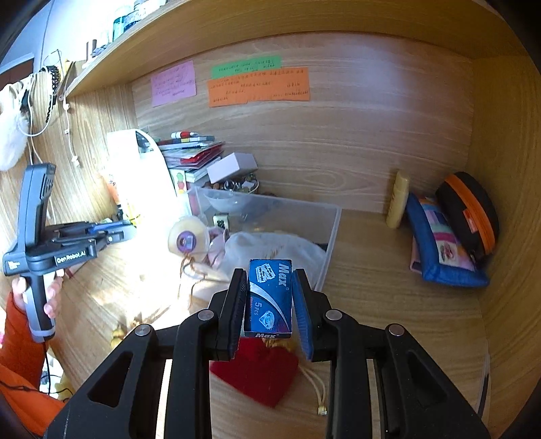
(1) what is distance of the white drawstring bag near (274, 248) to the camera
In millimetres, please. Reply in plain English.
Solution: Close to 213 mm.
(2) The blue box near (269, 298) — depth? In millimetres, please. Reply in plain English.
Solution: Approximately 109 mm.
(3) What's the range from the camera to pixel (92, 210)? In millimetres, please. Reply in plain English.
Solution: Pixel (92, 210) sits about 380 mm away.
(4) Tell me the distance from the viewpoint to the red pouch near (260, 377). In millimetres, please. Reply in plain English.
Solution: 152 mm or so.
